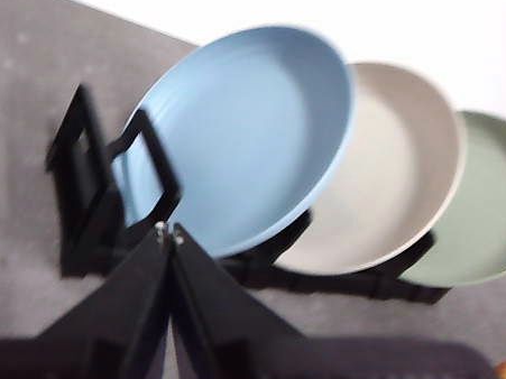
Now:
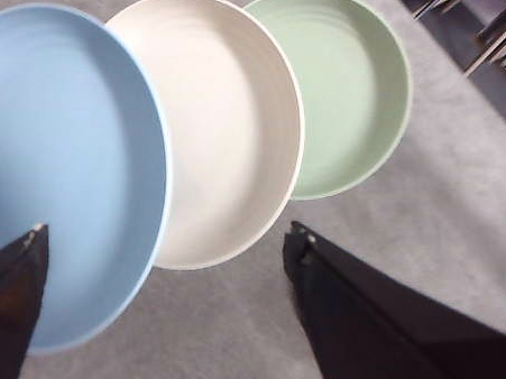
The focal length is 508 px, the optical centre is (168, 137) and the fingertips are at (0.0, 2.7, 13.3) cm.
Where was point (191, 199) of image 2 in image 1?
[342, 224]
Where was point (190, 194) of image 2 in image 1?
[341, 220]
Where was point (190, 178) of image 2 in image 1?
[344, 206]
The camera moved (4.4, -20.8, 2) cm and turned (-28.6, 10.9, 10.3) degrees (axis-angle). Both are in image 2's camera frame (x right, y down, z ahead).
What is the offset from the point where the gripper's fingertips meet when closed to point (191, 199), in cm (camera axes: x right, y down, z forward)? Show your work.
Same point in image 1: (342, 224)
Lens distortion: small
Corrected for the turn = (342, 224) rotated by (28.6, -10.9, -10.3) degrees = (234, -59)
Parallax in y = -59 - 199 = -258 px
Pixels from centre = -59 - 137 = -196 px
Depth = (focal length * move down - pixels from centre * move ahead) / parallax = (508 * (-20.8) - (-196) * 2) / (-258) = (-10566.4 - (-392)) / (-258) = -10174.4 / (-258) = 39.4 cm
Right of the camera = (x - centre x) * depth / focal length = (191 - 168) * 39.4 / 508 = 1.8 cm
Down from the camera = (y - centre y) * depth / focal length = (199 - 137) * 39.4 / 508 = 4.8 cm
From the fingertips = (right, down, depth) - fingertips = (1.8, 4.8, 39.4) - (0.0, 2.7, 13.3) = (1.8, 2.1, 26.1) cm
Would closing now pinch that exact spot? no
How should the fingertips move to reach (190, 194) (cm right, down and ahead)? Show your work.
Same point in image 1: (341, 220)
Lens distortion: small
Corrected for the turn = (341, 220) rotated by (28.6, -10.9, -10.3) degrees = (233, -63)
Parallax in y = -63 - 194 = -257 px
Pixels from centre = -63 - 137 = -200 px
Depth = (focal length * move down - pixels from centre * move ahead) / parallax = (508 * (-20.8) - (-200) * 2) / (-257) = (-10566.4 - (-400)) / (-257) = -10166.4 / (-257) = 39.6 cm
Right of the camera = (x - centre x) * depth / focal length = (190 - 168) * 39.6 / 508 = 1.7 cm
Down from the camera = (y - centre y) * depth / focal length = (194 - 137) * 39.6 / 508 = 4.4 cm
From the fingertips = (right, down, depth) - fingertips = (1.7, 4.4, 39.6) - (0.0, 2.7, 13.3) = (1.7, 1.7, 26.3) cm
Would closing now pinch that exact spot? no
